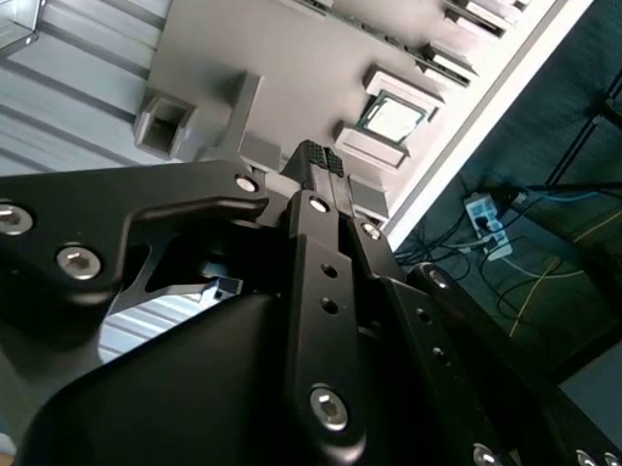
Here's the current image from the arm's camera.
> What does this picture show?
A black robotic gripper reaches over a pale grey fixture holding a square chip-like part, with cables and a power strip on the dark floor beyond.
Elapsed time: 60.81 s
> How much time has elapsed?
The elapsed time is 60.81 s.
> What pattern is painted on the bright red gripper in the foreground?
The gripper in the foreground is black, not bright red.
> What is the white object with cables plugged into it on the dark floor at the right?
It is a power strip.
> Pick the nearer of the spot at [532, 240] and the spot at [234, 129].
Going with the spot at [234, 129].
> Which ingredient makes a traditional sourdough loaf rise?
A sourdough starter, which contains wild yeast and bacteria, makes it rise.
> What distance is the point at [209, 29] from the camera at (millimeters)?
Approximately 324mm.
